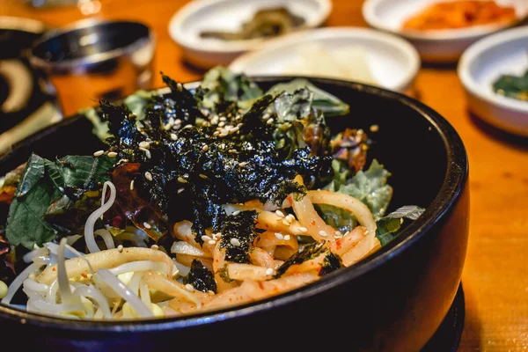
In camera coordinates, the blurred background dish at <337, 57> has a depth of 46 cm.
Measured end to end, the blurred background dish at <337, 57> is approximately 11 cm.
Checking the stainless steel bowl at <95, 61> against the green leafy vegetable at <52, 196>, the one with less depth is the green leafy vegetable.
